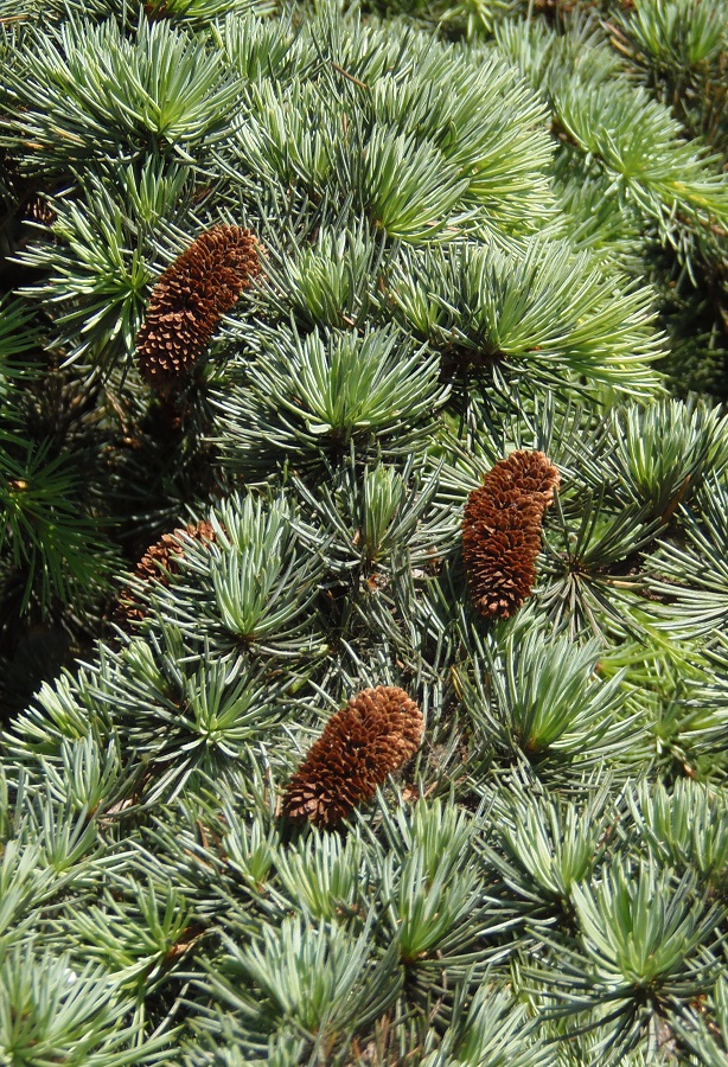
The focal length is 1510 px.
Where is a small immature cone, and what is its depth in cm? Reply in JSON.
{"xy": [506, 531], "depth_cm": 37.1}
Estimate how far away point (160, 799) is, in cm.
36.2
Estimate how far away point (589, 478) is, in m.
0.40
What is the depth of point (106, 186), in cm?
42.4
